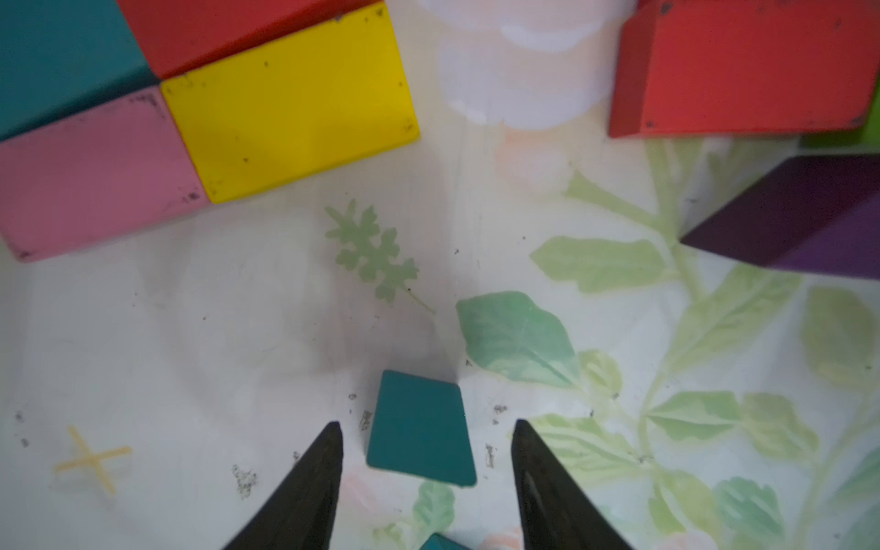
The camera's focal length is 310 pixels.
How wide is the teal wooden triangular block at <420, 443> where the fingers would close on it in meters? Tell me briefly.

0.029 m

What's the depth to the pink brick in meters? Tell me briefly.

Somewhere near 0.082 m.

